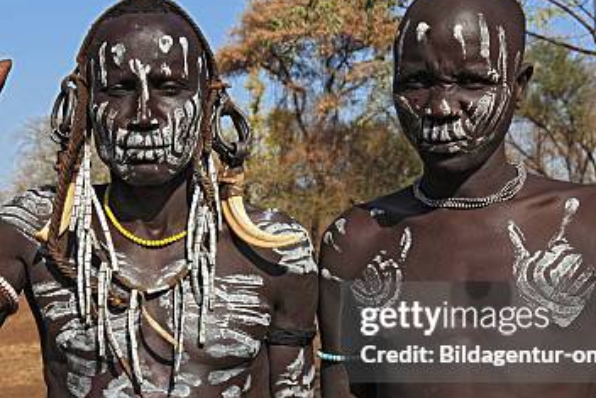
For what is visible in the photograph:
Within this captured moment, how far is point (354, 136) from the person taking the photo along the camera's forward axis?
22.3m

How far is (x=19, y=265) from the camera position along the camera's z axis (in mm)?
2466

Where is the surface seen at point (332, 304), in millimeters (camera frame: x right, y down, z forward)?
(79, 241, 2384)

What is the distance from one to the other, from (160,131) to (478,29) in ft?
2.46

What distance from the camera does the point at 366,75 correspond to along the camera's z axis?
21.7 metres

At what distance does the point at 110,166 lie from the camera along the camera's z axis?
7.95 ft

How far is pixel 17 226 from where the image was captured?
2475 millimetres

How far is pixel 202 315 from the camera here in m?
2.43

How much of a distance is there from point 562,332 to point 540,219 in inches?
9.4

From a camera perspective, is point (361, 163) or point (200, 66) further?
point (361, 163)

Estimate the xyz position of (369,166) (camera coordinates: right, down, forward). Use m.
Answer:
(1.51, -0.68, 21.99)

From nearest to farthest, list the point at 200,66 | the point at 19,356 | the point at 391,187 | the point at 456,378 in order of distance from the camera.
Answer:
the point at 456,378
the point at 200,66
the point at 19,356
the point at 391,187

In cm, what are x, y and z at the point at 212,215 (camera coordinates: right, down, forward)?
(-21, 4, 251)

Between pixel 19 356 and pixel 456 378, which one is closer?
pixel 456 378

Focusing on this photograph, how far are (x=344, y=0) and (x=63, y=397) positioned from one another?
6506mm

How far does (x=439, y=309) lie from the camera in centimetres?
224

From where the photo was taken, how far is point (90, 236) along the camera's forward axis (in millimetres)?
2448

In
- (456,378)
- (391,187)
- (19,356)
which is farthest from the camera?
(391,187)

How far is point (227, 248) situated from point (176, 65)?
457 millimetres

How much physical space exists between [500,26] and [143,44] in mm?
831

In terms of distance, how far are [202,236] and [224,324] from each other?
218 millimetres

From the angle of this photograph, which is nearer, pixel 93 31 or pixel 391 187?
pixel 93 31

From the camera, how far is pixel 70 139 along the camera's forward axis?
2498 mm
